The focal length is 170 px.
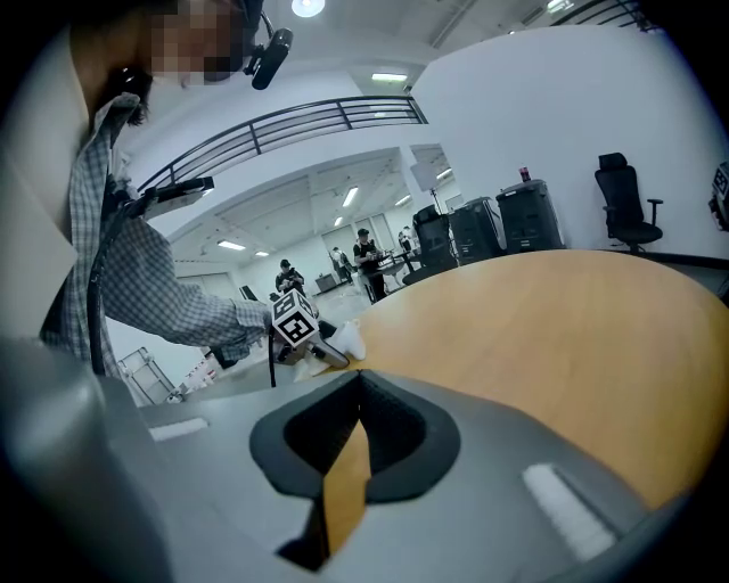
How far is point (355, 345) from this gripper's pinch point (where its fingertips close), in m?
0.279

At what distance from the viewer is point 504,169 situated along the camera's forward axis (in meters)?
1.536

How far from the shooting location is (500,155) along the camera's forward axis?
58.30 inches

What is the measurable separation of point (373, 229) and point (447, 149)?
2.635 meters

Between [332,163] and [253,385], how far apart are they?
10.680 ft

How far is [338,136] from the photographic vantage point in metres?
1.954

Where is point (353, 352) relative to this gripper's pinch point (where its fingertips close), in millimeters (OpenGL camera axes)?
(-13, -97, -267)

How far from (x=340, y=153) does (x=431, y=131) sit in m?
1.637

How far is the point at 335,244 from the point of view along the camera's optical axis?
4.547m

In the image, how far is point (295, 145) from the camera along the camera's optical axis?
6.112ft

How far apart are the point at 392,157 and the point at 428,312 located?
124.81 inches

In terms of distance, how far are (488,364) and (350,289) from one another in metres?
4.449

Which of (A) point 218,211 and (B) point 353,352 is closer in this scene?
(B) point 353,352

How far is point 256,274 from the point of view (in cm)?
429.2

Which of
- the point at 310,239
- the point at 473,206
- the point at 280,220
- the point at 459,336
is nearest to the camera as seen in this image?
the point at 459,336

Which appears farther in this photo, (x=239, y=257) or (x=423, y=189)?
(x=239, y=257)

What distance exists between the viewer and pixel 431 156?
2.745 meters

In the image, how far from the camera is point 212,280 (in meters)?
3.757

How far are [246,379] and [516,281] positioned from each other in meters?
3.102

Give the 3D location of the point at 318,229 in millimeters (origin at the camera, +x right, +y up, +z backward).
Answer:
(-1164, 1508, -4358)

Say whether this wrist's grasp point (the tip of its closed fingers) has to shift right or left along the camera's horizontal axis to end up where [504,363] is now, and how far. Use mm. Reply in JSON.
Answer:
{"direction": "right", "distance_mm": 227}

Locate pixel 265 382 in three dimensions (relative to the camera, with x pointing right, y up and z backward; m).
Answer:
(-1.245, -1.242, -1.885)

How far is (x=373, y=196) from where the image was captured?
412.5 centimetres

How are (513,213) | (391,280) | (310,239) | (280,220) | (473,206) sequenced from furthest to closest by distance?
(310,239) > (280,220) > (391,280) > (473,206) > (513,213)

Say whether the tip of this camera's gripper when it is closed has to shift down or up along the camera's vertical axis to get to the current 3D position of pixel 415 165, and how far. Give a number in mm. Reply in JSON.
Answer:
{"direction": "up", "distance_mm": 1568}

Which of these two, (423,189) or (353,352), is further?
(423,189)

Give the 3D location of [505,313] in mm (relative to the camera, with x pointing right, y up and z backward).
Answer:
(314, -60, -311)
